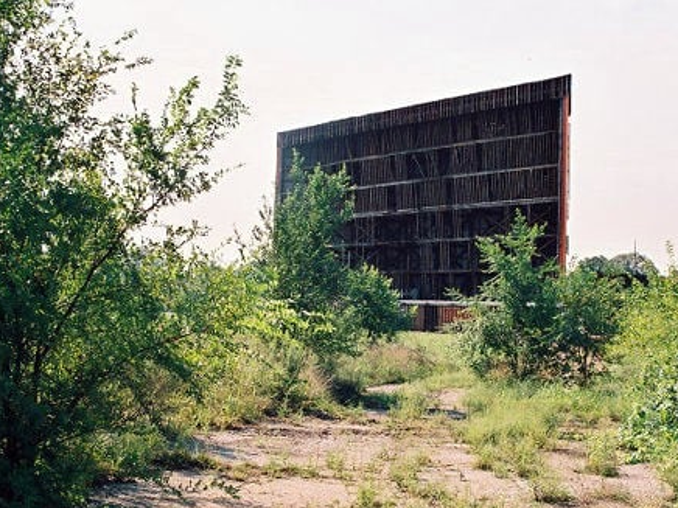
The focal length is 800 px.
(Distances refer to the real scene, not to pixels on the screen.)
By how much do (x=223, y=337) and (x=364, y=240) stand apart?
126 ft

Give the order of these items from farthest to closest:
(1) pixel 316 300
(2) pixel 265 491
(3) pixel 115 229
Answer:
(1) pixel 316 300
(2) pixel 265 491
(3) pixel 115 229

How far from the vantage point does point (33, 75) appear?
253 inches

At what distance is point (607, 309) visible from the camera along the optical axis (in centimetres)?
1786

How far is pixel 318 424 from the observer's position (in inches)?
520

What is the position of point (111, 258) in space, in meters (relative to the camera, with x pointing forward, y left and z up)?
(5.82, 1.67, -0.03)

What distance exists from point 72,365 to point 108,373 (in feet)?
0.90

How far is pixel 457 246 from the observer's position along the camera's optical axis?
40.8 metres

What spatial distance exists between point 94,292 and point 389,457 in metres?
5.53

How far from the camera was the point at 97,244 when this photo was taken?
19.0ft

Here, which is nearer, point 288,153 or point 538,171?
point 538,171

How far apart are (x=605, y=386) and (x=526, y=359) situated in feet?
6.71

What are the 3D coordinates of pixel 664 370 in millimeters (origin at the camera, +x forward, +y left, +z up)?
(7089, -2824, -1013)

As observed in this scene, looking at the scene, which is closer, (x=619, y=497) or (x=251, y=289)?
(x=251, y=289)

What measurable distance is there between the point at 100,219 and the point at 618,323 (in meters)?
14.2

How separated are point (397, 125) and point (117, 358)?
3922 centimetres

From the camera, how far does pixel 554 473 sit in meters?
9.19

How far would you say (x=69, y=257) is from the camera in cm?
550

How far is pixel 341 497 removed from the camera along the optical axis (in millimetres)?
8100

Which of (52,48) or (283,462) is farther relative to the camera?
(283,462)

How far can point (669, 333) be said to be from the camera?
38.9ft

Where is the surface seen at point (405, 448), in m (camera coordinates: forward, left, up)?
(10.99, -0.90, -2.65)

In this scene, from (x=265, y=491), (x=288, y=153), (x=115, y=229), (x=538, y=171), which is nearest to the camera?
(x=115, y=229)
